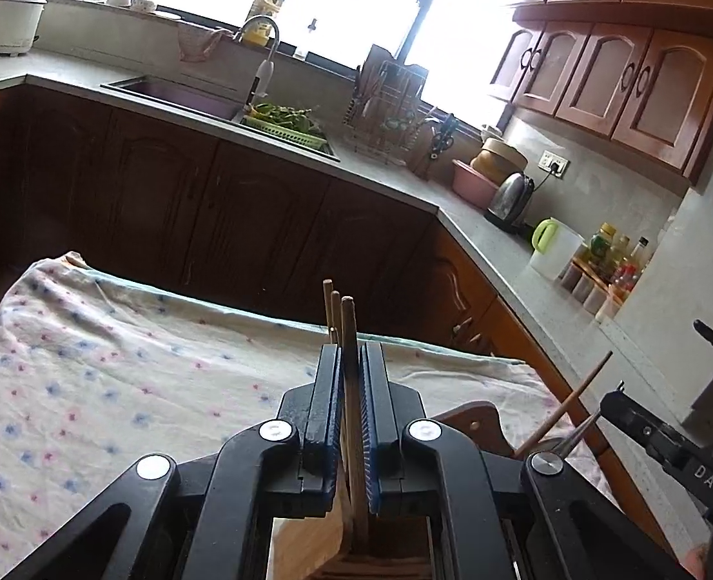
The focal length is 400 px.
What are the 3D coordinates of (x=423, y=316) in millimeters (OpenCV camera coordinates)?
(202, 81, 1197)

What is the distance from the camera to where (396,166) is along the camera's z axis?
61.64 inches

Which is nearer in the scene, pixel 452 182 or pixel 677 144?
pixel 677 144

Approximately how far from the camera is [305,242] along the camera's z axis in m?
1.26

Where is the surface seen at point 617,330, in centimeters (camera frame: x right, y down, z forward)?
(67.8, 12.0, 87.1)

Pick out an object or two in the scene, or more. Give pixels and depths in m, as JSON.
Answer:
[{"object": "wooden utensil holder", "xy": [360, 560], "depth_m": 0.174}]

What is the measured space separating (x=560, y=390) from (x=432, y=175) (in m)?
1.24

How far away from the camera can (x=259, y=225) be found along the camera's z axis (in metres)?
1.21

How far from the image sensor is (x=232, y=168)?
42.73 inches

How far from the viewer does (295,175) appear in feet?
3.70

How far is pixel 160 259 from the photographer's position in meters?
1.21

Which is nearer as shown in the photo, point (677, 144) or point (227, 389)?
point (227, 389)

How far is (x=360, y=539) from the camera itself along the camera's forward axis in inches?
7.17

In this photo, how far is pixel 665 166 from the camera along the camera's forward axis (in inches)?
29.93

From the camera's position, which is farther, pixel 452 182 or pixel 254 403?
pixel 452 182

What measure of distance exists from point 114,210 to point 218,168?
1.262 ft

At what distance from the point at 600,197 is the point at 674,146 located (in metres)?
0.56

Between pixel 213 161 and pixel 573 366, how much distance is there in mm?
1051
